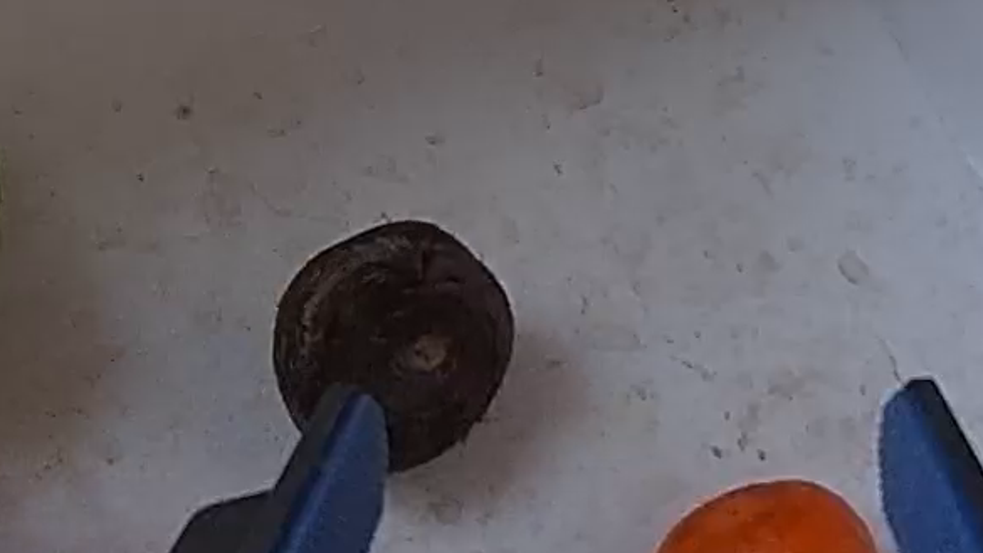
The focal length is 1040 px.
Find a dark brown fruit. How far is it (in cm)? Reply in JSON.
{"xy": [392, 315], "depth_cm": 16.2}
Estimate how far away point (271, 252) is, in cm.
18.6
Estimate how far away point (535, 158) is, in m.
0.20
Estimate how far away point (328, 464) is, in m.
0.10
